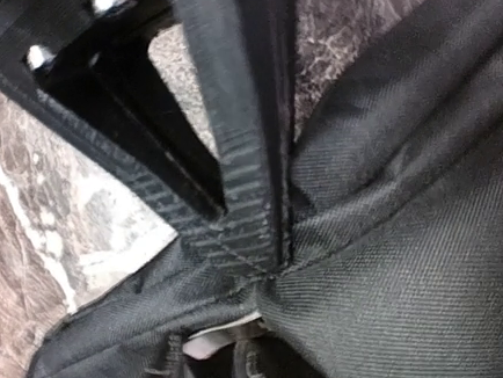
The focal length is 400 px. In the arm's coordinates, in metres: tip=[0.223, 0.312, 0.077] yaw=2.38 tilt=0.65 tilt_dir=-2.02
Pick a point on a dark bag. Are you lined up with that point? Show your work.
Dark bag: pixel (424, 298)
Where the gripper would land, going straight down: (211, 349)
Error right in the image ≈ 0.048 m
Error up in the image ≈ 0.018 m
Image right, in the arm's axes = (cos(yaw), sin(yaw)) = (cos(2.38), sin(2.38)) = (-0.724, 0.690)
Image up, in the arm's axes = (-sin(yaw), cos(yaw)) = (-0.690, -0.724)
Move = error right * image right + error up * image up = 0.048 * (-0.724, 0.690) + 0.018 * (-0.690, -0.724) = (-0.047, 0.020) m
Goal = tip + move = (0.223, 0.312) + (-0.047, 0.020) = (0.176, 0.332) m
Length of the move = sqrt((-0.047)^2 + 0.020^2) = 0.051 m
Lined up (within 0.02 m)? 0.051 >= 0.02, so no
